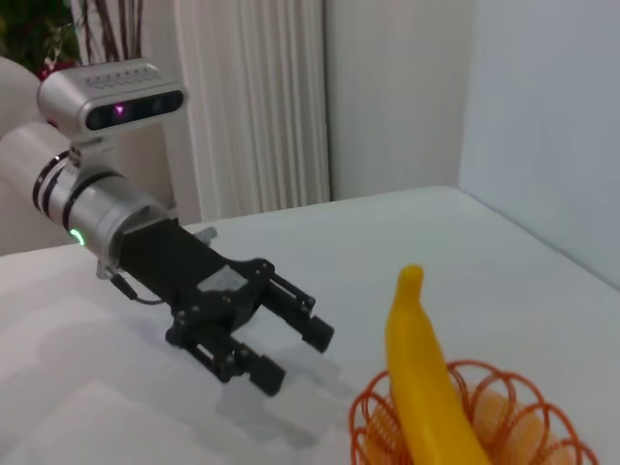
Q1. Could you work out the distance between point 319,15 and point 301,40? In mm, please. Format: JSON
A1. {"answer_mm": 74}

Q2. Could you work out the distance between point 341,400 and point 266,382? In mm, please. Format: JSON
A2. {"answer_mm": 111}

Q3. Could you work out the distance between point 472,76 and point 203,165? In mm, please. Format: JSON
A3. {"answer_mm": 1001}

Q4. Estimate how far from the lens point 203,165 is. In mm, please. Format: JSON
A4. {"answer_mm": 1608}

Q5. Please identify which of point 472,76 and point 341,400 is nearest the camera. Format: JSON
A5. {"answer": "point 341,400"}

